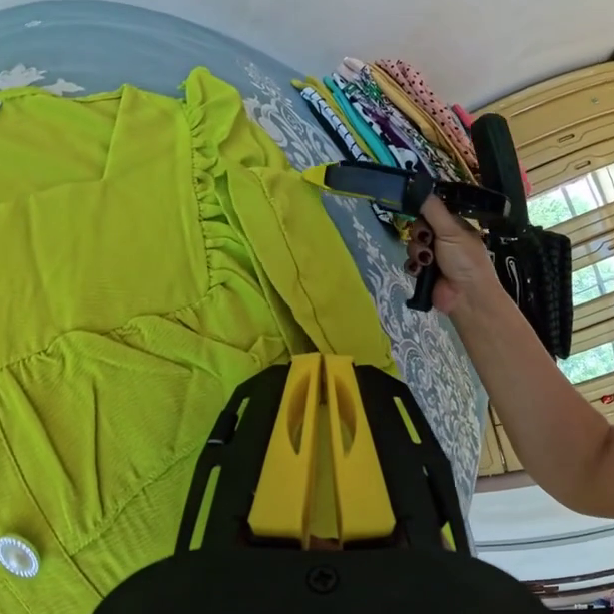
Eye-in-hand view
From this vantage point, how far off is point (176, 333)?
144 millimetres.
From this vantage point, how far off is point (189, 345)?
147 millimetres.
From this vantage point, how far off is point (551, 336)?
777 millimetres.
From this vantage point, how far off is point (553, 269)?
740 millimetres.
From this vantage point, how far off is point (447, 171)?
480 millimetres.
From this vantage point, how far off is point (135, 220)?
152 millimetres.
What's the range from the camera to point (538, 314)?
785 millimetres.
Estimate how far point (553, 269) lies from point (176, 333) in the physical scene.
1097 millimetres.
